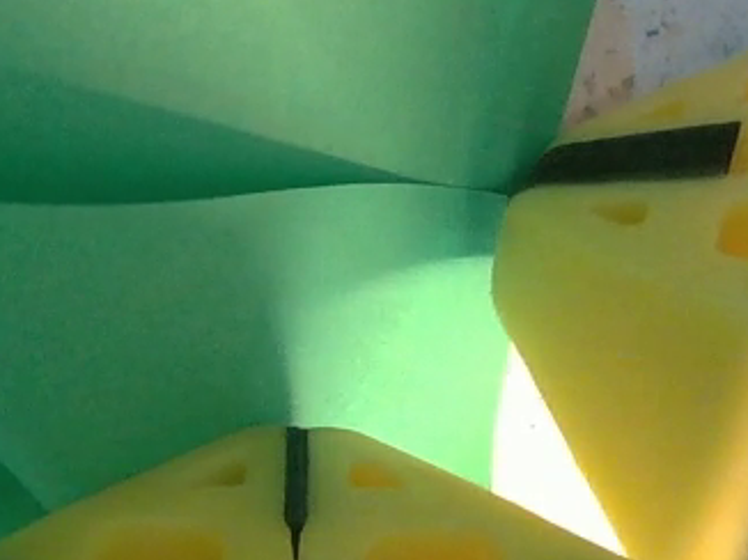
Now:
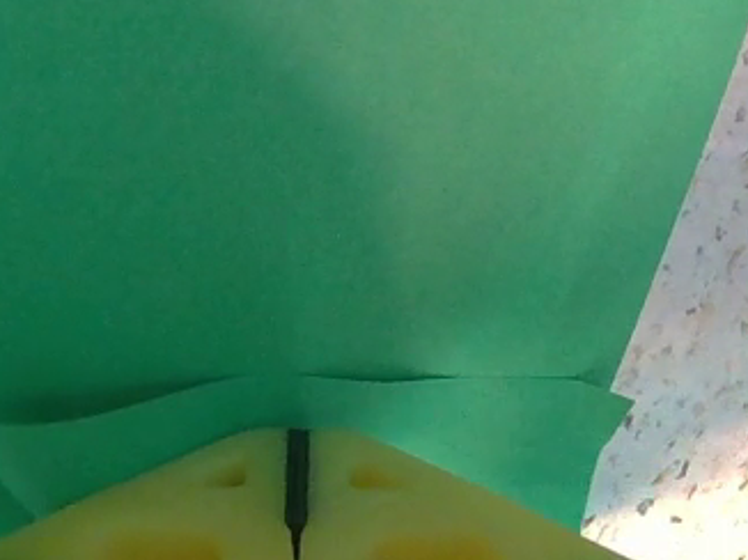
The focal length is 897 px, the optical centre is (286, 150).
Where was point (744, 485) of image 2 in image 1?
out of view
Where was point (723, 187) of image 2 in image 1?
out of view
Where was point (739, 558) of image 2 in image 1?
out of view
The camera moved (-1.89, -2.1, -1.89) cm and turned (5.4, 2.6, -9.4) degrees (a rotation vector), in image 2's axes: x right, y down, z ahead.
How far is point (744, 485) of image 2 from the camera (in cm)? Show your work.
Same point in image 1: out of view, so can't triangulate
Estimated depth ~ 16.1 cm
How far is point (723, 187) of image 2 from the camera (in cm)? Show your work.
Same point in image 1: out of view, so can't triangulate
Estimated depth ~ 12.9 cm
